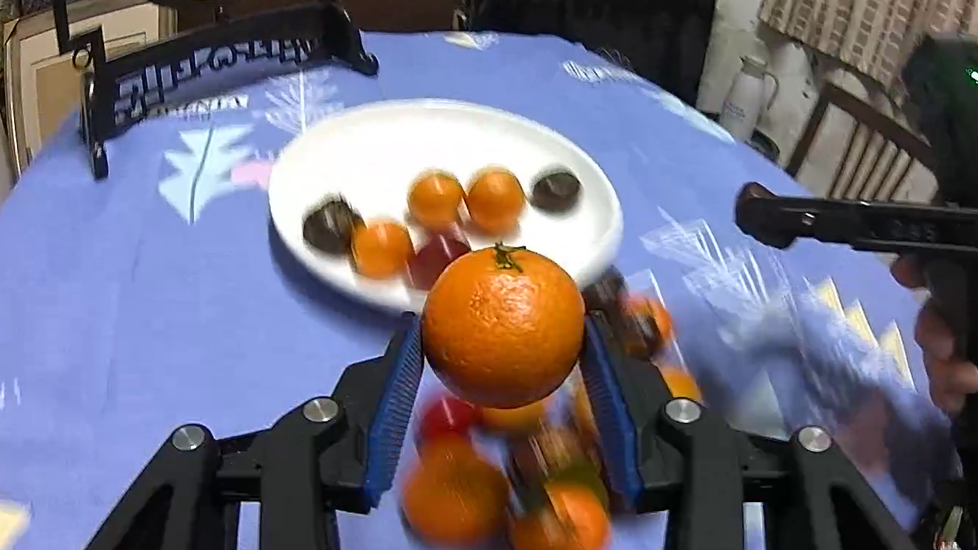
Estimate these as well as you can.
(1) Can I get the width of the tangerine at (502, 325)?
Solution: ~4.0 cm
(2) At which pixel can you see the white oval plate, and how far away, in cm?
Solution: (581, 170), 38.2 cm
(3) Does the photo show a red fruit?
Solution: Yes
